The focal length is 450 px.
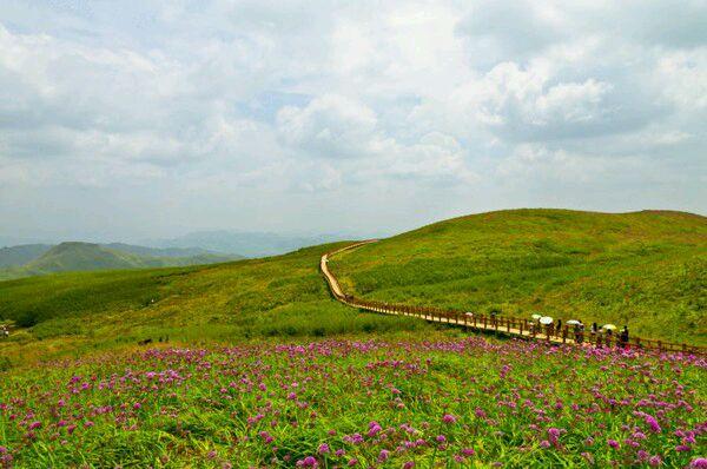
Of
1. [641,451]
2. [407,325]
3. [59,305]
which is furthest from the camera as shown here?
[59,305]

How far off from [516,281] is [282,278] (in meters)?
36.1

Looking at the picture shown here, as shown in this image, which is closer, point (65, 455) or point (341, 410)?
point (65, 455)

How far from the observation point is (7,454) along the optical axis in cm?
794

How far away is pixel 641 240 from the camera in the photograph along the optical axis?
76.3m

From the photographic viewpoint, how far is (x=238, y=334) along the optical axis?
33844mm

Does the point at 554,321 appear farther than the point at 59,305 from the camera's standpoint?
No

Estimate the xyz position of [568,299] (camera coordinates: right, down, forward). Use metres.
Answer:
(21.02, 6.39, 43.78)

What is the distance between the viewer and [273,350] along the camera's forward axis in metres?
18.5

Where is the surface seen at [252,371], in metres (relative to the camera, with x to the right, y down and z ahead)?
(-3.13, 4.27, 13.93)

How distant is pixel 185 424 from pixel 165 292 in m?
72.0

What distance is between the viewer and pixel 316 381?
12734mm

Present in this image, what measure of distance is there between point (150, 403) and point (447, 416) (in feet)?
24.0

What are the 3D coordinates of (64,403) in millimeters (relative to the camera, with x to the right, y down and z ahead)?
(-6726, 3931, 10414)

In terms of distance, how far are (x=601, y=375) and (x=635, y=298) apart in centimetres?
3186

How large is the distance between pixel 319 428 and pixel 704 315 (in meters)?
35.7

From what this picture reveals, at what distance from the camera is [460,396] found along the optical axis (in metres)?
11.4

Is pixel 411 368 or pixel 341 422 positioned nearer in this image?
pixel 341 422

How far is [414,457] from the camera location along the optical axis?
289 inches

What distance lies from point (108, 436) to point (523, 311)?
38.6m

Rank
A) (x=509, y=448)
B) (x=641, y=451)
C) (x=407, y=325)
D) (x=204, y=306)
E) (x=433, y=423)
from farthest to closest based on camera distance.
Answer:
(x=204, y=306)
(x=407, y=325)
(x=433, y=423)
(x=509, y=448)
(x=641, y=451)

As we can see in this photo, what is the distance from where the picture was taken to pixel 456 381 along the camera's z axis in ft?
43.2

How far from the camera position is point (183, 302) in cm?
6688
